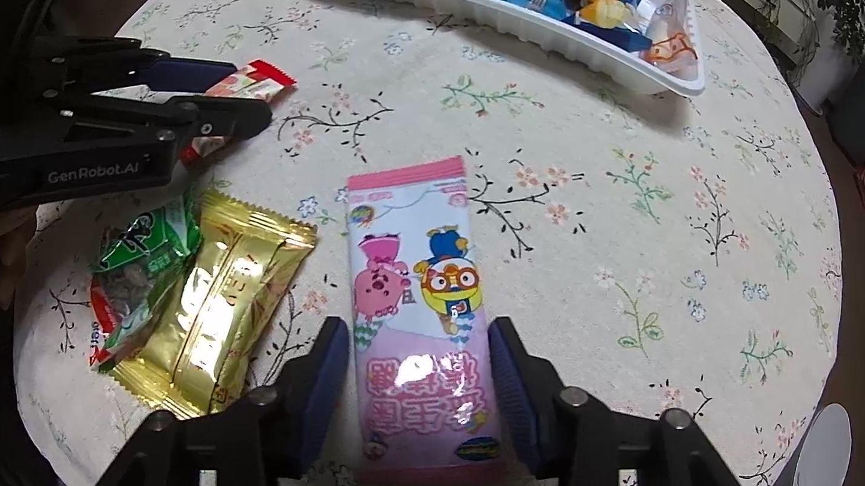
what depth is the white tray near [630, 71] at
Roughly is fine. Around 0.16 m.
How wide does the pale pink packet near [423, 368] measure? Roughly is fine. Around 0.04 m.
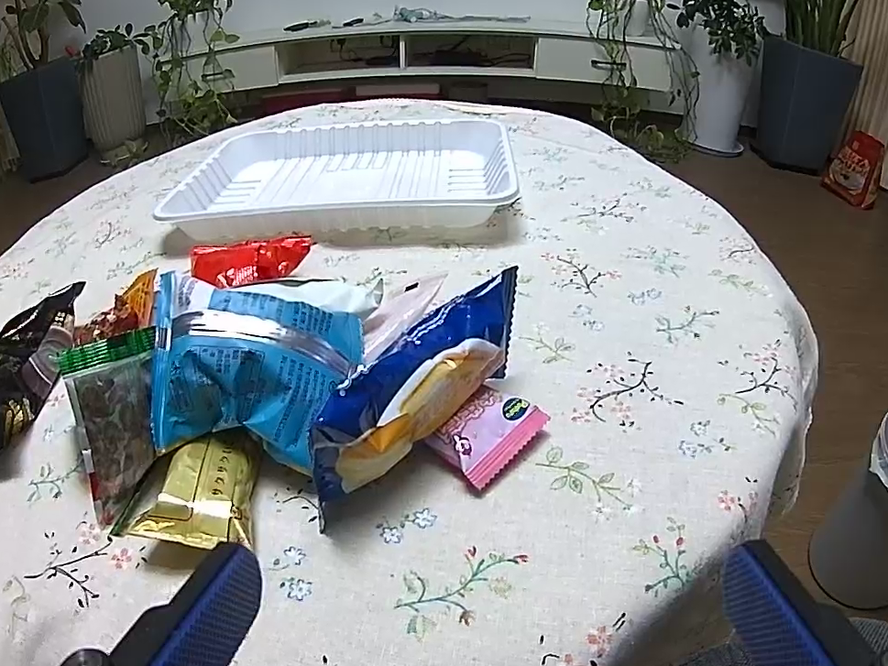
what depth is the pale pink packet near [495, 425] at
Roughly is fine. Around 0.24 m.
